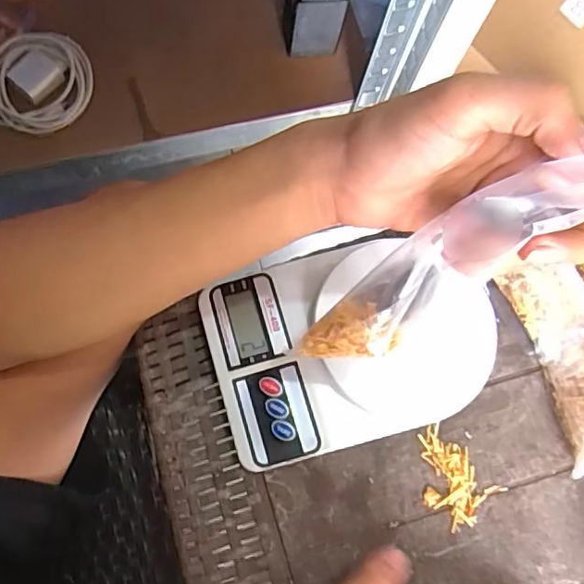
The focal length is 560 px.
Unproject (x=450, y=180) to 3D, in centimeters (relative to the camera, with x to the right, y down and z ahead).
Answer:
(7.1, -5.1, 26.5)

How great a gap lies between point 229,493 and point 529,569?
0.643 ft

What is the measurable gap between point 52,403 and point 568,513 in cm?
34.8

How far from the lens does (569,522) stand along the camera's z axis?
1.255 feet

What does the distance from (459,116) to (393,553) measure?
10.46 inches

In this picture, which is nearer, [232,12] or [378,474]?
[378,474]

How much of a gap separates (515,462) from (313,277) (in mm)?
182

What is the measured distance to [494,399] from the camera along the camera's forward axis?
400 millimetres

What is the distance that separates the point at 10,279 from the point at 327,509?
243 millimetres

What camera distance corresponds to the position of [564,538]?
0.38 m

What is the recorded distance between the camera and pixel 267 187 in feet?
0.90

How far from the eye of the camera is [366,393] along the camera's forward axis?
14.48 inches

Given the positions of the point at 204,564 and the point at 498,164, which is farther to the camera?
the point at 204,564

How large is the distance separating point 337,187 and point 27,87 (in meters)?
0.44

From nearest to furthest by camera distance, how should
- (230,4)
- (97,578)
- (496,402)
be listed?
1. (496,402)
2. (97,578)
3. (230,4)

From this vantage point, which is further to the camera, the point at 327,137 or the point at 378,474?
the point at 378,474

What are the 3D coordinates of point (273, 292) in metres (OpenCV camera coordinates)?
(-0.014, 0.001, 0.386)

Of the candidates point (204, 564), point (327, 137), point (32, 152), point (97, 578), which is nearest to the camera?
point (327, 137)

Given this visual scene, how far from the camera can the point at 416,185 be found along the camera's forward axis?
0.856 ft

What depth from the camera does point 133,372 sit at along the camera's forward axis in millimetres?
520

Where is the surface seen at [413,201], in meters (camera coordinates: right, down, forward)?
(0.056, -0.043, 0.273)

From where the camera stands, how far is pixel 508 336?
1.359 feet

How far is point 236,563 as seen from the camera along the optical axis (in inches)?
14.07
